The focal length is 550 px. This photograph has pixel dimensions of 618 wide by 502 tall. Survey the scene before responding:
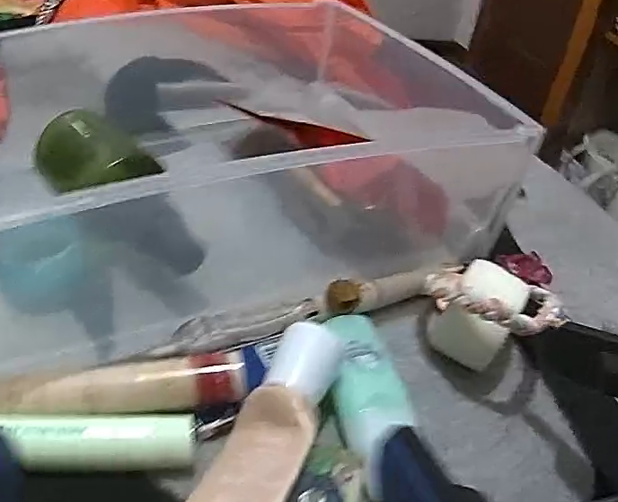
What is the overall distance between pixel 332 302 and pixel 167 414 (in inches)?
3.03

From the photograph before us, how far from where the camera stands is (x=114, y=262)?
0.507ft

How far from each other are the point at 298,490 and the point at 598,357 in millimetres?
103

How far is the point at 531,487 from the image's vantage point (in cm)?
17.0

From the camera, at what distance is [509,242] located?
27.7cm

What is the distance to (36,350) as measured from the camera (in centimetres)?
16.1

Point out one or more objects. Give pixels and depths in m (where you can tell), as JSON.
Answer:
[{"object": "green bottle", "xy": [91, 154], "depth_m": 0.211}, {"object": "teal tape roll", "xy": [41, 270], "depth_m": 0.142}, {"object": "pale green tube", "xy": [28, 438], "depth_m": 0.137}, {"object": "rope ring", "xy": [477, 311]}, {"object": "mint bottle", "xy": [369, 391], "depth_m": 0.176}, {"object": "clear plastic bin", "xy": [378, 19]}]

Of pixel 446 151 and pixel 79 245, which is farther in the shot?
pixel 446 151

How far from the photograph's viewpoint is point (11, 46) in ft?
0.752

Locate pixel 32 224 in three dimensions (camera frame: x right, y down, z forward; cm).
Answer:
(-7.1, -0.8, 13.1)

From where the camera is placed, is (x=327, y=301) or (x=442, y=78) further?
(x=442, y=78)

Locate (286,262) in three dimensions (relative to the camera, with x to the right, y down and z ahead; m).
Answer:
(-0.008, 0.004, 0.194)

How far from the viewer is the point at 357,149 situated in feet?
0.580

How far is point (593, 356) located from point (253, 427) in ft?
0.364

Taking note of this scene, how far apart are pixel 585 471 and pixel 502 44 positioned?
245.4 cm

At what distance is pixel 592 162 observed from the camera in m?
1.474

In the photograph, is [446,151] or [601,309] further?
[601,309]

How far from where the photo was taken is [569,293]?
0.262 metres
